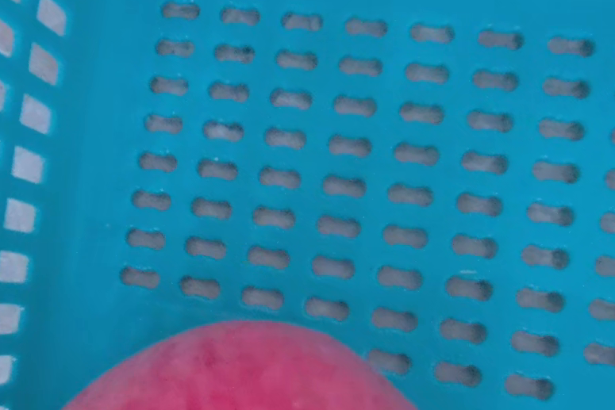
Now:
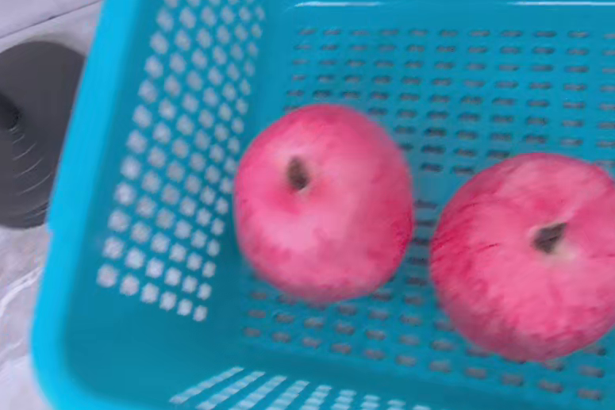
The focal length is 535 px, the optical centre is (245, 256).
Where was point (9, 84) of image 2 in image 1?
out of view
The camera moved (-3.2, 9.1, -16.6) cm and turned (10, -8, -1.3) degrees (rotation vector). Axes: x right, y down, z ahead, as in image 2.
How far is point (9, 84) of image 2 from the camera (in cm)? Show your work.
In image 1: out of view, so can't triangulate
Depth ~ 34.1 cm
